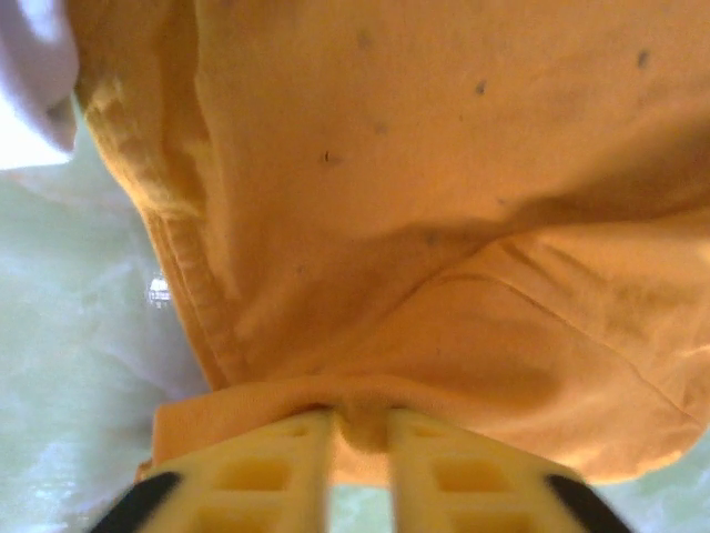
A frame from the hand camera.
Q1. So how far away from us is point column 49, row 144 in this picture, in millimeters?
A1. approximately 81 mm

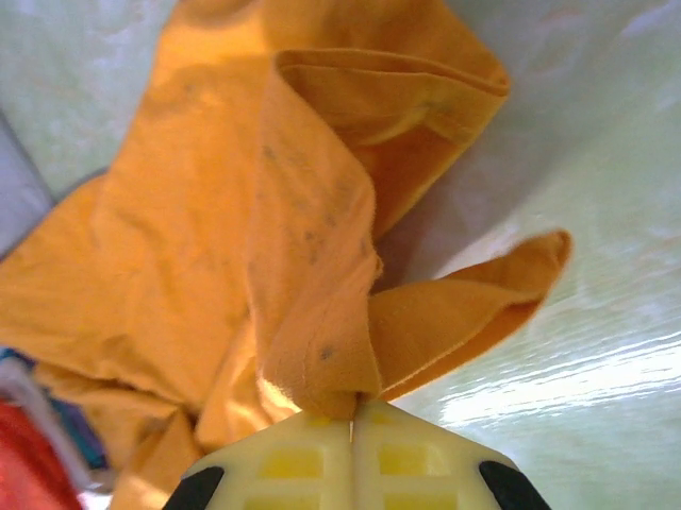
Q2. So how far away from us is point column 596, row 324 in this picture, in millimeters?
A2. approximately 145 mm

